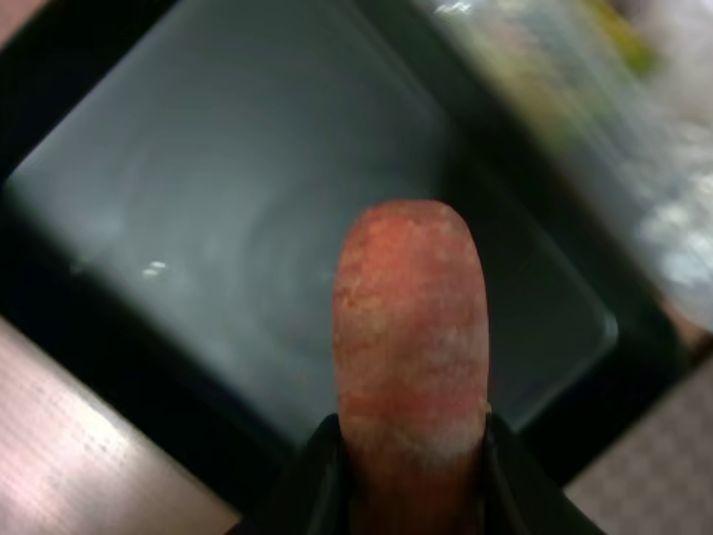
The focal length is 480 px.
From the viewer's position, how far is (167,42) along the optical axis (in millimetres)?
206

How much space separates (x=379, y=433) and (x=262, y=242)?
15.6 centimetres

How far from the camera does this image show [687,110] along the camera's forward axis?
180 millimetres

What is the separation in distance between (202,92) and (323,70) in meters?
0.051

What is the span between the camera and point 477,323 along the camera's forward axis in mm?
82

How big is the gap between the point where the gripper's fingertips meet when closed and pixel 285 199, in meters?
0.144

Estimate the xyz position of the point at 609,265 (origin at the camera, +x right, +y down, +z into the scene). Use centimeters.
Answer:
(12.2, -0.1, 22.1)

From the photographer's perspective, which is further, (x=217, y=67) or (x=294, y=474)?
(x=217, y=67)

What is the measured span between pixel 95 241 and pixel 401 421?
0.625 feet

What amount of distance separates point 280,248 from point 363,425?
0.495 feet

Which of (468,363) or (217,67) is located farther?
(217,67)

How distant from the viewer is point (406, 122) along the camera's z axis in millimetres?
212

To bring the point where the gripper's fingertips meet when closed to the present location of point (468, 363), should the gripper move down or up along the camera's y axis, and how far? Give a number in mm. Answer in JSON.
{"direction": "up", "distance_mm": 18}

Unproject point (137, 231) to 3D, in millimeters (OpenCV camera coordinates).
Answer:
(-94, -16, 220)

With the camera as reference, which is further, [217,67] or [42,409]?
[42,409]

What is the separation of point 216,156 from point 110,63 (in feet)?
0.176

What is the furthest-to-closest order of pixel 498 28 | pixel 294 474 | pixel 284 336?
1. pixel 284 336
2. pixel 498 28
3. pixel 294 474

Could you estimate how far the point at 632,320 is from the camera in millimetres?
223

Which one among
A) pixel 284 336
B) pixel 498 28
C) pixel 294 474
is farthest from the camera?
pixel 284 336

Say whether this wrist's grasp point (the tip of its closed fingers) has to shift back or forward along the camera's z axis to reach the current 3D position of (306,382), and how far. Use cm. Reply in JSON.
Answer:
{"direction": "forward", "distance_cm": 13.9}

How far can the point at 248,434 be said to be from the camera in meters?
0.236

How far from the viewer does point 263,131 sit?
21.3 centimetres

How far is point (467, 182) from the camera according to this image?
0.714 ft

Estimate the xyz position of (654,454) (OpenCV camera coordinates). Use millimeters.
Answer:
(162, 102, 245)

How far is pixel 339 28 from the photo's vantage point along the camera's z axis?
0.205 meters

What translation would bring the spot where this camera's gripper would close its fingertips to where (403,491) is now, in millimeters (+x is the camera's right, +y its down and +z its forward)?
(-1, 2, -18)

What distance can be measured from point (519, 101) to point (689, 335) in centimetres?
15.2
